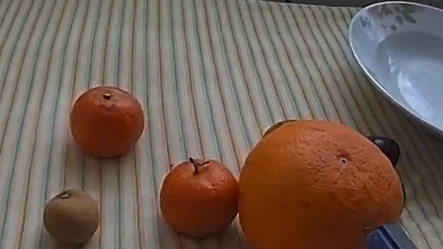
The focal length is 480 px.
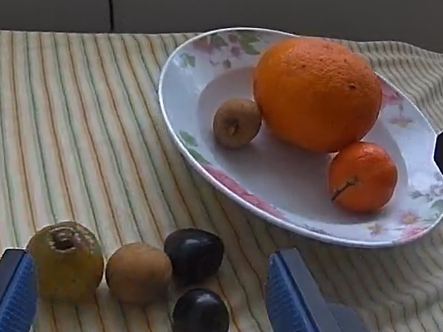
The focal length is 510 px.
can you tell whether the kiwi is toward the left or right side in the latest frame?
left

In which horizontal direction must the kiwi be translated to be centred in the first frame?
right

